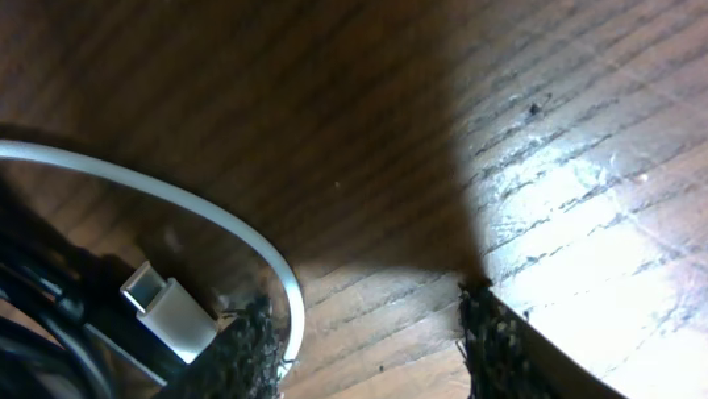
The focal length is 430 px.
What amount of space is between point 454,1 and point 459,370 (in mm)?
85

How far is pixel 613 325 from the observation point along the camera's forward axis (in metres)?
0.096

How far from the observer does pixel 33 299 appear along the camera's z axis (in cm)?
9.2

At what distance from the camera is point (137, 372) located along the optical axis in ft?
0.353

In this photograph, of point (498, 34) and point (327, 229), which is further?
point (327, 229)

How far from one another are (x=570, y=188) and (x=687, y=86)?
2.5 centimetres

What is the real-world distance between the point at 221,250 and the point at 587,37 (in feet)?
0.256

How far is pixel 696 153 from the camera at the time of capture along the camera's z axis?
7.4cm

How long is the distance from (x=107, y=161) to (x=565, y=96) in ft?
0.276

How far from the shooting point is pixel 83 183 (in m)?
0.082

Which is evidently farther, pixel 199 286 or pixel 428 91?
pixel 199 286

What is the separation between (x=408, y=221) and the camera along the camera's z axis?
0.278 ft

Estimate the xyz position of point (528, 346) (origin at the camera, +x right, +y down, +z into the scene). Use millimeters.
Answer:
(28, 24, 69)

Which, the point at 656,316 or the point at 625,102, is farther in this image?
the point at 656,316

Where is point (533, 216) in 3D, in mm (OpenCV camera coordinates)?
(35, 3, 83)

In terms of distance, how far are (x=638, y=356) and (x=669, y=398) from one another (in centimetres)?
1.9

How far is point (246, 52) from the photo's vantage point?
0.070 metres

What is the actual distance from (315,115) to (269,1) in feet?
0.064

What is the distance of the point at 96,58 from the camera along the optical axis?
7.2 centimetres

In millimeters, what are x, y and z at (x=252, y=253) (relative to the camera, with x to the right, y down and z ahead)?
(-21, 11, 91)

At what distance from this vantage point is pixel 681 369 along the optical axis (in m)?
0.102
